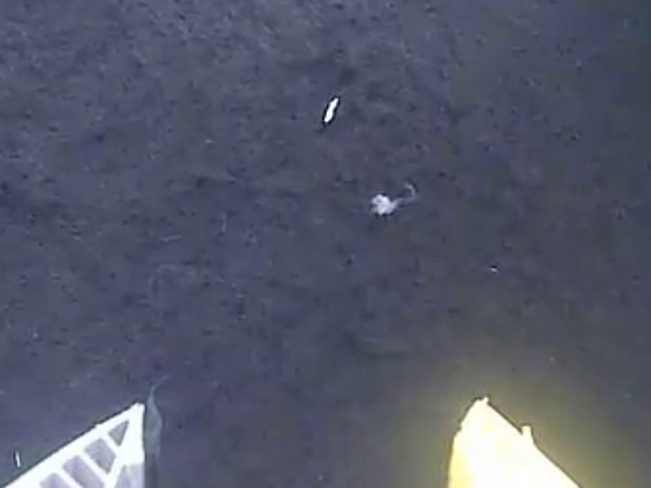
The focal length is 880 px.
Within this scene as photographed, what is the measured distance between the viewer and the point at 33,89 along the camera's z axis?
0.647ft

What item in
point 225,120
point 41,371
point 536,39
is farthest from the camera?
point 536,39

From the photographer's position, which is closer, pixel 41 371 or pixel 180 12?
pixel 41 371

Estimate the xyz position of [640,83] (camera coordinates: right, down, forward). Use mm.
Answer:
(96, -49, 286)

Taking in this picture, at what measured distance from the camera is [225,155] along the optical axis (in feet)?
0.69

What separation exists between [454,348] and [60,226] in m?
0.10

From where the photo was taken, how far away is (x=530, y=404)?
0.22 metres

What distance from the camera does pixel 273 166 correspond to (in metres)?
0.22

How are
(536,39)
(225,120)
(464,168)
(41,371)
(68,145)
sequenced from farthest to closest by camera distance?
(536,39) → (464,168) → (225,120) → (68,145) → (41,371)

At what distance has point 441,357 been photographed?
216 mm

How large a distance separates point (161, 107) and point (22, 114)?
0.03 m

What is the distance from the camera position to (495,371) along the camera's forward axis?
0.725ft

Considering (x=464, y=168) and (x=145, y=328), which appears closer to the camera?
(x=145, y=328)

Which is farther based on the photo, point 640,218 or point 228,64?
point 640,218

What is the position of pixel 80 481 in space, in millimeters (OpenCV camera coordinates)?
(-33, 32, 115)

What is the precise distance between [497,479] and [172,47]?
142 millimetres

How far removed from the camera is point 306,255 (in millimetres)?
211

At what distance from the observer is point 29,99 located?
19.6 cm

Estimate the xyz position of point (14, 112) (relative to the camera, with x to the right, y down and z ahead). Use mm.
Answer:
(-69, -29, 193)

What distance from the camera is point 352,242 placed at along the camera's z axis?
218mm

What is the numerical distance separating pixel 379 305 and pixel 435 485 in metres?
0.04

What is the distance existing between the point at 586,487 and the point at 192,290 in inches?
4.30

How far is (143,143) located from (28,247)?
3.8 cm
